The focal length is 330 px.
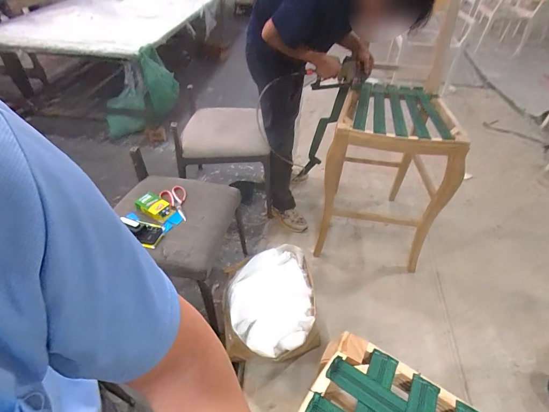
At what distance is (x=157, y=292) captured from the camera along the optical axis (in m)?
0.283

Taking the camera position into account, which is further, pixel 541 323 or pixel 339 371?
pixel 541 323

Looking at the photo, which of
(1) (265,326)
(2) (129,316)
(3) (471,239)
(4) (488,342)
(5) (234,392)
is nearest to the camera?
(2) (129,316)

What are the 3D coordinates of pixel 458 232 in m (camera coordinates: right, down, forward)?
(0.996, 0.141, 1.765)

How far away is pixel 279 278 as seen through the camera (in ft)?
4.274

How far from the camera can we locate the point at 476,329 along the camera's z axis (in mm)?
1377

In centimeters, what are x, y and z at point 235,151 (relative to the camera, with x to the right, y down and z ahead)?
(-19.2, -26.9, 160.8)

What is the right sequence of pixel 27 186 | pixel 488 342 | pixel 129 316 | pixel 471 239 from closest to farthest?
pixel 27 186, pixel 129 316, pixel 488 342, pixel 471 239

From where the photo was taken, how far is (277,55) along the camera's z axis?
4.408ft

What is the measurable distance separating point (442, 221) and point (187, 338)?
178.2cm

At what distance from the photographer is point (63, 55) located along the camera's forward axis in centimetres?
225.0

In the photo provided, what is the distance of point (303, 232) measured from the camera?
176.1 centimetres

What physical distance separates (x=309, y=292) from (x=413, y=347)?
1.639 ft

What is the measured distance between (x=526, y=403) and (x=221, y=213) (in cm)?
131.4

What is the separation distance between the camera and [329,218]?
1520 mm

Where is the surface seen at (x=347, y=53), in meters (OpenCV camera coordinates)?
(0.310, -0.645, 1.380)

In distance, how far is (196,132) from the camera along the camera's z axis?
1.691 m

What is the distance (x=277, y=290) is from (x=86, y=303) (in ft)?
3.625

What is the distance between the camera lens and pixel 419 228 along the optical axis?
4.746ft

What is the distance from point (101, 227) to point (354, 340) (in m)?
0.547

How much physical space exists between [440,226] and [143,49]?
2087mm

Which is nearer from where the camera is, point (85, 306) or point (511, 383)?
point (85, 306)

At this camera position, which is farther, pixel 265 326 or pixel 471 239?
pixel 471 239
